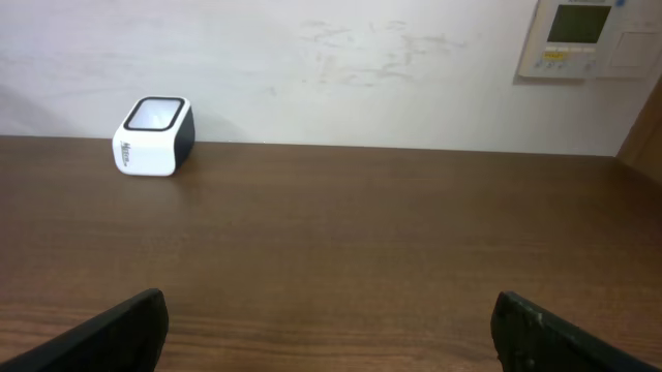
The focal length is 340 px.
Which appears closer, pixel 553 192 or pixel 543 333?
pixel 543 333

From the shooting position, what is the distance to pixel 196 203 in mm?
446

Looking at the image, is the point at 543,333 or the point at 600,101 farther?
the point at 600,101

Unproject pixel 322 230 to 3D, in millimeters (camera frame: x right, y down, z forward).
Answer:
(-7, 56, 404)

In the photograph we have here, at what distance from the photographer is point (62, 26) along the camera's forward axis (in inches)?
21.01

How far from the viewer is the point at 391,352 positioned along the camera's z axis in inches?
10.53

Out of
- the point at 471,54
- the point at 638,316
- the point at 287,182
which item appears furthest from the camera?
the point at 471,54

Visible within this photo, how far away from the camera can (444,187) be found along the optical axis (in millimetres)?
510

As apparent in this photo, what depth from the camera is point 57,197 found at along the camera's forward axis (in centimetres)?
44.3

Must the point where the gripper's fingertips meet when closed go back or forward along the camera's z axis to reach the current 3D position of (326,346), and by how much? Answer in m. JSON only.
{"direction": "forward", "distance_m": 0.175}

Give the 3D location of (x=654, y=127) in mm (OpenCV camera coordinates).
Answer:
(570, -100, 581)

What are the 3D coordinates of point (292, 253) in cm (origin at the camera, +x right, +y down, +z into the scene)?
(-3.9, 7.5, 36.6)

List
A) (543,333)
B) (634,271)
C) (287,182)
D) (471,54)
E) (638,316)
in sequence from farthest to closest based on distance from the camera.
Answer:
1. (471,54)
2. (287,182)
3. (634,271)
4. (638,316)
5. (543,333)

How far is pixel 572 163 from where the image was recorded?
0.610 meters

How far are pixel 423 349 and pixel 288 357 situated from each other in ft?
0.358

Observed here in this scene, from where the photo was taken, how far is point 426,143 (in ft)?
2.081

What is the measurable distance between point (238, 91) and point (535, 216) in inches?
19.77

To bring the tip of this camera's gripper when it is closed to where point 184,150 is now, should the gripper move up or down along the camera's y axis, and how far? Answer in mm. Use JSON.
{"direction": "up", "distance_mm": 90}

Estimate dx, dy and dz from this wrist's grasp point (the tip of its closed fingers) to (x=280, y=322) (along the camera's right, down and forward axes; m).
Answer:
(-0.040, 0.084, 0.193)

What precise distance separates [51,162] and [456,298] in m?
0.621

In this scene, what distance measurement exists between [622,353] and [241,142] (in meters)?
0.624

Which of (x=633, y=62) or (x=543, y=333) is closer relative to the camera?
(x=543, y=333)

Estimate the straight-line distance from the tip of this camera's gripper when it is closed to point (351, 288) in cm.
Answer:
24.1

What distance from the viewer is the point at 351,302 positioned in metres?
0.310

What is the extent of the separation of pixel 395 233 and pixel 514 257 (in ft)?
0.438

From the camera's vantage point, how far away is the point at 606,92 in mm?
584

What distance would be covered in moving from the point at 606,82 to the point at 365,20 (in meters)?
0.433
